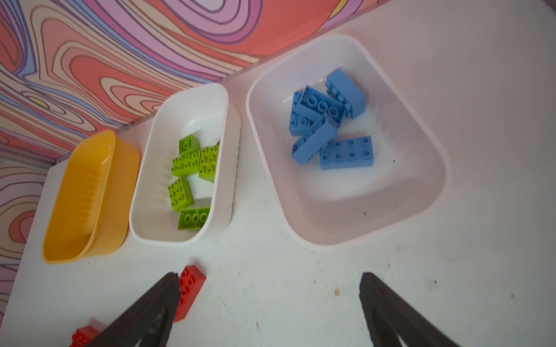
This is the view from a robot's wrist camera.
Seen in the photo, is the yellow tub at (95, 164) positioned left or right of the red lego at (192, 278)?
left
To get to the blue brick at (346, 153), must the lime green lego at (209, 153) move right or left in the picture?
right
Thinking about the lime green lego at (209, 153), would the yellow tub at (95, 164) need to go farther away from the camera or closer to the camera to end up in the same spot?
closer
So the gripper opens to 1.4 centimetres. Is the blue brick at (346, 153) too wide for it?
yes
